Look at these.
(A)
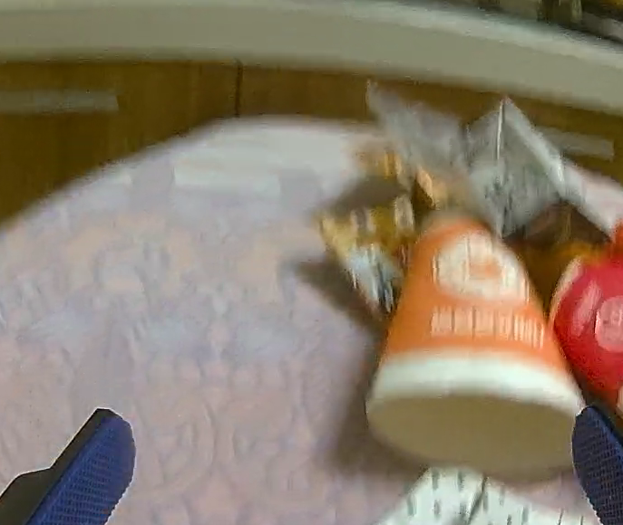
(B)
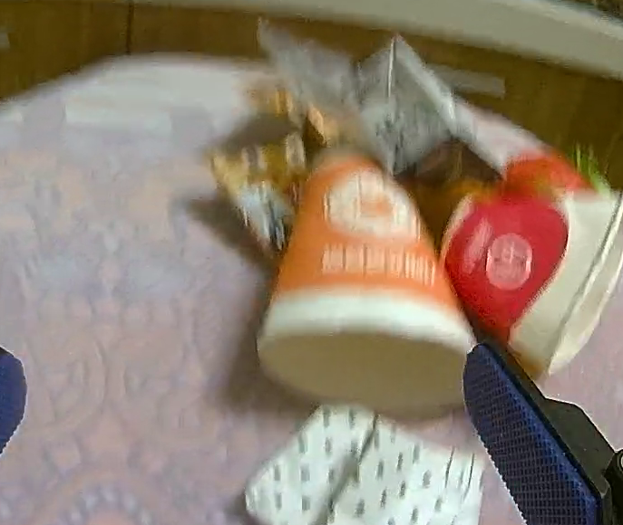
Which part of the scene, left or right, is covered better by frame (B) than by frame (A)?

Right.

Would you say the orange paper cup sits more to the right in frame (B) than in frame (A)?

No.

